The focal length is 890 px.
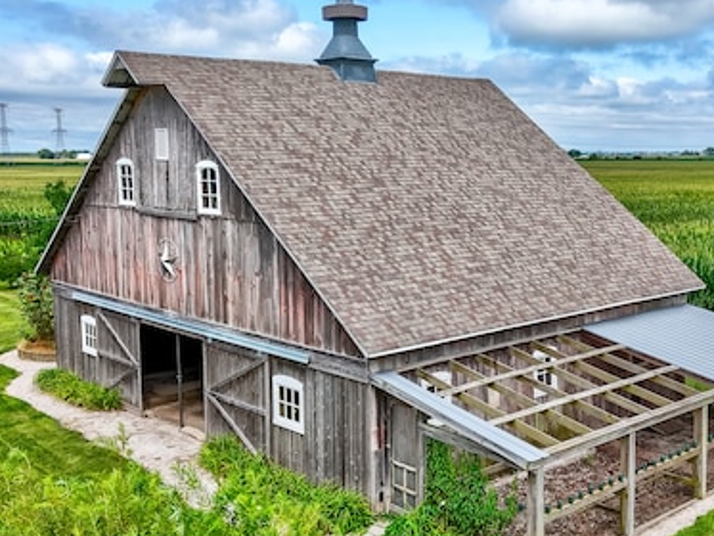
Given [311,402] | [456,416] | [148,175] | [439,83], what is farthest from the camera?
[439,83]

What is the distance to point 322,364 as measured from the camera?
14878mm

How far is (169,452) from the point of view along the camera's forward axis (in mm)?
17922

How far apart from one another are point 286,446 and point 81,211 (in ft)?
28.9

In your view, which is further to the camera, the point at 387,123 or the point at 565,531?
the point at 387,123

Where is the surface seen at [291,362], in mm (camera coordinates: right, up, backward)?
(-1108, -1633, -15571)

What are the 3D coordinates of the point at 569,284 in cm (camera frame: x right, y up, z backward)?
(426, -33, -1760)

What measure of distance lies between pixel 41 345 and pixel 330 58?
12.5m

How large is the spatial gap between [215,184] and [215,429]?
4791 mm

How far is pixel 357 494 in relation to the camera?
47.7 feet

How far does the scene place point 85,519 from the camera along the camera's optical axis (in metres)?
6.78

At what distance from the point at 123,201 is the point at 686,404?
12.3 meters

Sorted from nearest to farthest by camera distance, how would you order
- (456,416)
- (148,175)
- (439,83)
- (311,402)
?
1. (456,416)
2. (311,402)
3. (148,175)
4. (439,83)

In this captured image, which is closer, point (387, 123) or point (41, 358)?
point (387, 123)

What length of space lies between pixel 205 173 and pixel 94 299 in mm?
6063

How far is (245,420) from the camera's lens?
16.9m

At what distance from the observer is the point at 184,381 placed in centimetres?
2284

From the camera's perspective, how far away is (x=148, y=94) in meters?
18.3

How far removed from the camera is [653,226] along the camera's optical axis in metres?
41.6

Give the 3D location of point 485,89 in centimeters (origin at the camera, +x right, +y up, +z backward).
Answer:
(337, 471, -2323)

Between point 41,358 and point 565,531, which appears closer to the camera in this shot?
point 565,531

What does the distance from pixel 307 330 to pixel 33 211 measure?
181 ft

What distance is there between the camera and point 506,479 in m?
15.2
